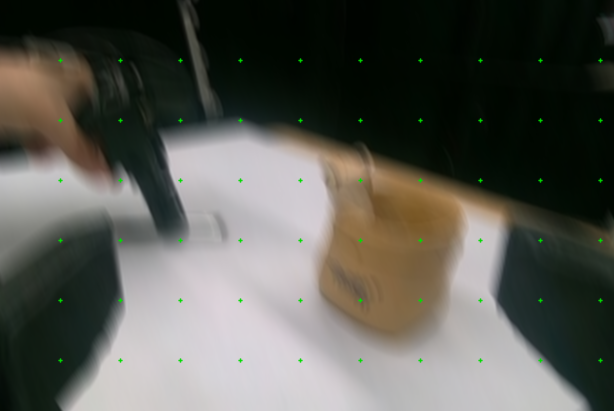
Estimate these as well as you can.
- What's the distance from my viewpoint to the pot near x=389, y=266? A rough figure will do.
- 0.22 m.
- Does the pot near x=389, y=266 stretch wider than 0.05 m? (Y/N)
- Y.
